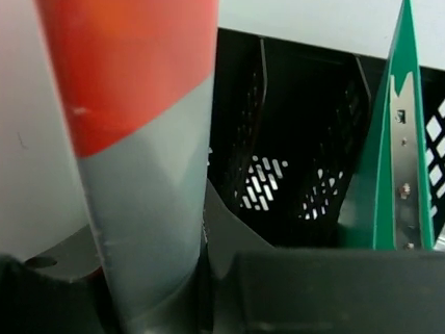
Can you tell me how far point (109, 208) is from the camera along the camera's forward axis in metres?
0.065

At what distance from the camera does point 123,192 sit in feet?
0.208

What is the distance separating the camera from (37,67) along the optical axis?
1.160 feet

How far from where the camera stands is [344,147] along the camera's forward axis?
371 millimetres

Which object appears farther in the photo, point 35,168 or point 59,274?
point 35,168

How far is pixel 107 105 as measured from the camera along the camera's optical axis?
5.3 centimetres

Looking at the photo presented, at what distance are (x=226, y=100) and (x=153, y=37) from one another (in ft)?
1.113

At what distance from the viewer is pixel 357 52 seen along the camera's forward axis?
51.9cm

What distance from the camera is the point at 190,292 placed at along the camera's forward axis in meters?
0.088

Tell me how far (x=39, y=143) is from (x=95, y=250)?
356 millimetres

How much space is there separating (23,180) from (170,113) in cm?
38.2

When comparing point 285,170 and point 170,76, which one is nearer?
point 170,76

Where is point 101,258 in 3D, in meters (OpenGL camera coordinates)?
(-0.022, -0.016, -0.072)

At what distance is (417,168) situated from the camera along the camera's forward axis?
0.192 metres

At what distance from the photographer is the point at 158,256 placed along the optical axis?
0.075m

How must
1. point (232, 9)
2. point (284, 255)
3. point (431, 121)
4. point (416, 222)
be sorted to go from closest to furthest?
point (284, 255) < point (416, 222) < point (431, 121) < point (232, 9)

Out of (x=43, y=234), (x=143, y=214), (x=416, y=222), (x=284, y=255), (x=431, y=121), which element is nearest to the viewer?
(x=284, y=255)

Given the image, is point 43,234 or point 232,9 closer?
point 43,234

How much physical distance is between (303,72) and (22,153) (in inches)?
11.01

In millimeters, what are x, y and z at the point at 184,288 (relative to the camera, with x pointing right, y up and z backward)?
(-8, -25, -86)

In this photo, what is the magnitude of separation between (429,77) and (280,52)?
134mm

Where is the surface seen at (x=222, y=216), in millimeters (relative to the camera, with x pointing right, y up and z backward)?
(0, -12, -104)
